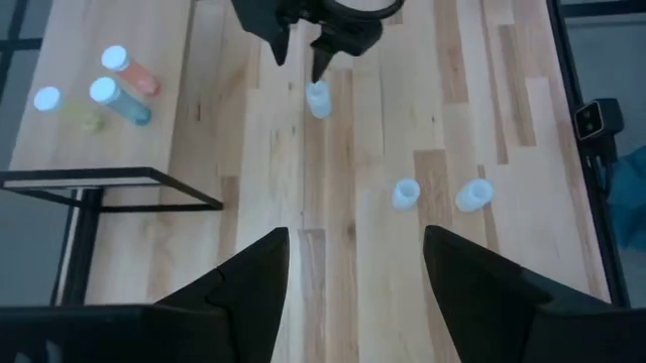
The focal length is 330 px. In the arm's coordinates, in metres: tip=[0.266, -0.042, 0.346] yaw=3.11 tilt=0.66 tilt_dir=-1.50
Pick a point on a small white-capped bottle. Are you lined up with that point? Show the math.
Small white-capped bottle: at (474, 197)
Where the gripper would land, going straight down: (356, 276)
Gap right in the image ~ 0.149 m
Gap up in the image ~ 0.093 m
Image right, in the arm's axes = (cos(yaw), sin(yaw)) = (cos(3.11), sin(3.11)) = (-1.000, 0.032)
Image up, in the arm's axes = (-sin(yaw), cos(yaw)) = (-0.032, -1.000)
Move = gap right * image right + gap up * image up = 0.149 * (-1.000, 0.032) + 0.093 * (-0.032, -1.000) = (-0.152, -0.088) m
Goal = tip + move = (0.266, -0.042) + (-0.152, -0.088) = (0.114, -0.130) m
Length of the move = sqrt((-0.152)**2 + (-0.088)**2) = 0.176 m
Lined up (within 0.02 m)? 0.176 >= 0.02, so no
